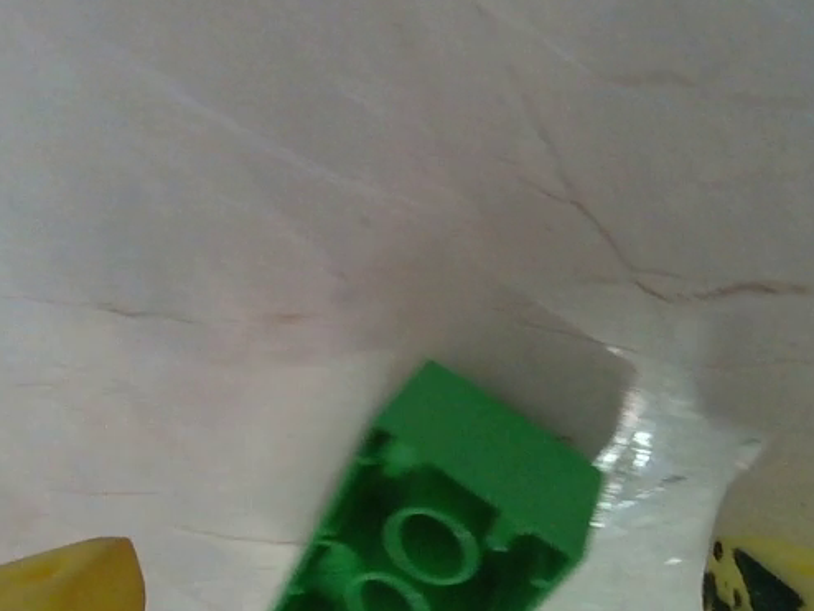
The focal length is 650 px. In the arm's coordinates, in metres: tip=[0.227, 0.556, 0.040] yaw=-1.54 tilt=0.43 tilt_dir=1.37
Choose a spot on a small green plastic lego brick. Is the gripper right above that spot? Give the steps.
Small green plastic lego brick: pixel (457, 521)
Going straight down, the gripper lands at: (421, 570)
Error right in the picture ≈ 0.006 m
Error up in the picture ≈ 0.011 m
Picture right, in the arm's axes = (cos(yaw), sin(yaw)) = (cos(-1.54), sin(-1.54)) = (0.031, -1.000)
Picture up, in the arm's axes = (-sin(yaw), cos(yaw)) = (1.000, 0.031)
Move = error right × picture right + error up × picture up = 0.006 × (0.031, -1.000) + 0.011 × (1.000, 0.031) = (0.011, -0.006) m
Target = tip + move = (0.227, 0.556) + (0.011, -0.006) = (0.238, 0.550) m
Distance to move = √(0.011² + (-0.006)²) = 0.013 m
Lined up (within 0.02 m)? 0.013 < 0.02, so yes
